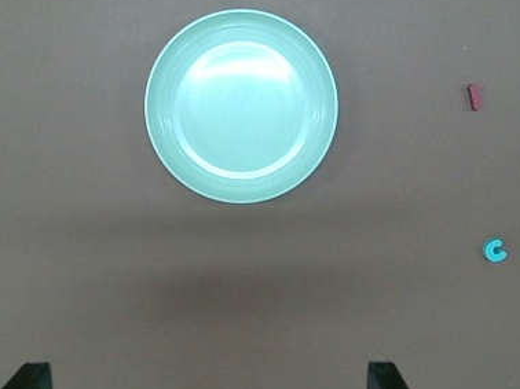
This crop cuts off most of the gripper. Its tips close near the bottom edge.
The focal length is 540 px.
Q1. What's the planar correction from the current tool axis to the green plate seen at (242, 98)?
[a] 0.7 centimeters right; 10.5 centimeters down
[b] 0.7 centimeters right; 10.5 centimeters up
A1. b

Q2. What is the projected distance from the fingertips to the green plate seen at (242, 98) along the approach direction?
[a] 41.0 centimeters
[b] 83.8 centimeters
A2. a

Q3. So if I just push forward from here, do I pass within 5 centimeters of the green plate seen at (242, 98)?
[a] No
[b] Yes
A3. a

